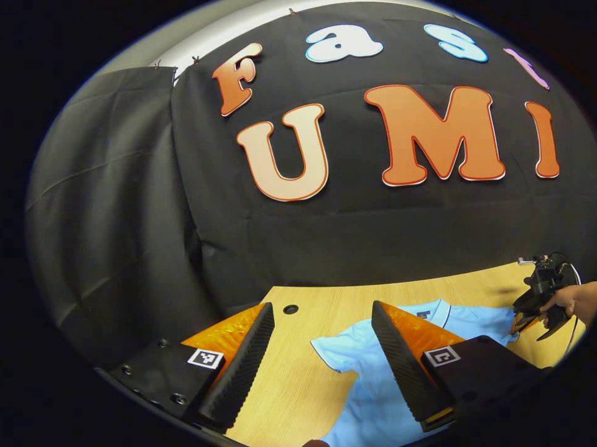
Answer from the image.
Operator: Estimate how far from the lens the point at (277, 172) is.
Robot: about 582 millimetres
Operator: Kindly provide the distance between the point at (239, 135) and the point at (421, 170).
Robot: about 559 millimetres
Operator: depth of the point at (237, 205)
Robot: about 684 millimetres
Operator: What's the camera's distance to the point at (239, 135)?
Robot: about 577 millimetres
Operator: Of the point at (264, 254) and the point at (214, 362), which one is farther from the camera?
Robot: the point at (264, 254)
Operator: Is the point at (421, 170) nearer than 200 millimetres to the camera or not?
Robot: no
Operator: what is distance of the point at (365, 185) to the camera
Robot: about 501 millimetres
